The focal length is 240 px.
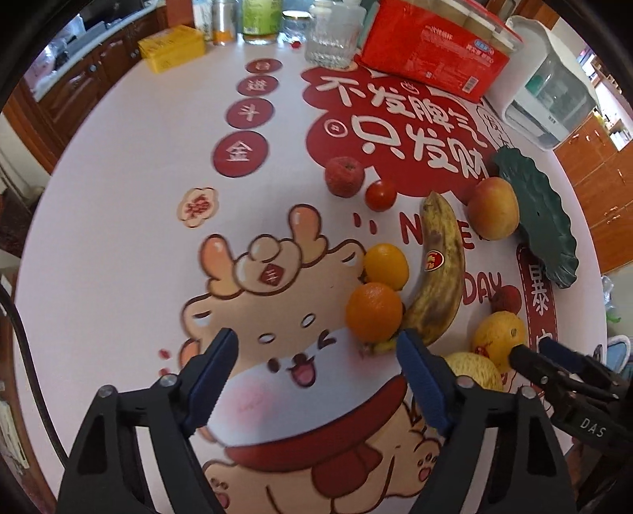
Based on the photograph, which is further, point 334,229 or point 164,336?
point 334,229

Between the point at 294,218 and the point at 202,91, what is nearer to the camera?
the point at 294,218

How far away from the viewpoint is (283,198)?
0.646 ft

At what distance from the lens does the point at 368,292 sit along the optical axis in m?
0.150

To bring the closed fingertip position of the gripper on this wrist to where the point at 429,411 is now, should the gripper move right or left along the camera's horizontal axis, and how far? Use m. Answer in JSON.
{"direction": "right", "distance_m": 0.042}

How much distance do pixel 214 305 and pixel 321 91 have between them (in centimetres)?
28.4

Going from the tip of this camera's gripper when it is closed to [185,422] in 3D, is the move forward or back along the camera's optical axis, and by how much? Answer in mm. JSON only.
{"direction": "back", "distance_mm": 74}

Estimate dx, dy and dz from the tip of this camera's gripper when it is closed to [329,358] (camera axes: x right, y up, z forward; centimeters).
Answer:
(1.0, -2.9, 3.4)

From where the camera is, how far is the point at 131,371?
5.36 inches

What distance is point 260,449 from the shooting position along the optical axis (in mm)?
136

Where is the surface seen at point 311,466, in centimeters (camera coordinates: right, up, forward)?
(-0.2, -14.8, 13.6)

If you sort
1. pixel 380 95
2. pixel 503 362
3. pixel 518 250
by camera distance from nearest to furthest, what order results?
pixel 503 362, pixel 518 250, pixel 380 95

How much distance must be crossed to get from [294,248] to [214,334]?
0.087 m

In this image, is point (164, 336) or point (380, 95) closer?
point (164, 336)

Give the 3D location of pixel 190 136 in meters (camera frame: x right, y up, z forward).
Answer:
(-0.132, 0.140, 0.206)

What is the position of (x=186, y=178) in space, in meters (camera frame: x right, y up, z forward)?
(-0.118, 0.082, 0.190)

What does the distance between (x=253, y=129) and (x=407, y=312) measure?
22.6 centimetres

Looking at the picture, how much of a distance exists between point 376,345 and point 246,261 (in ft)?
0.365

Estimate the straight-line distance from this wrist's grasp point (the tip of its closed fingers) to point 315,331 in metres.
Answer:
0.040

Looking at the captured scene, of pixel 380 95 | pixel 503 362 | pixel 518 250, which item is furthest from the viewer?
pixel 380 95

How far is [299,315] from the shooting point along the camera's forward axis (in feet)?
0.560

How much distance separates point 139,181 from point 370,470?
1.088ft

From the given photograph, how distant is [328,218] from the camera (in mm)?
197

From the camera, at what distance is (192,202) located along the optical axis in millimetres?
184

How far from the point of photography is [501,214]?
0.176m

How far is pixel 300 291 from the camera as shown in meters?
0.176

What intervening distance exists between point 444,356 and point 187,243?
0.231 meters
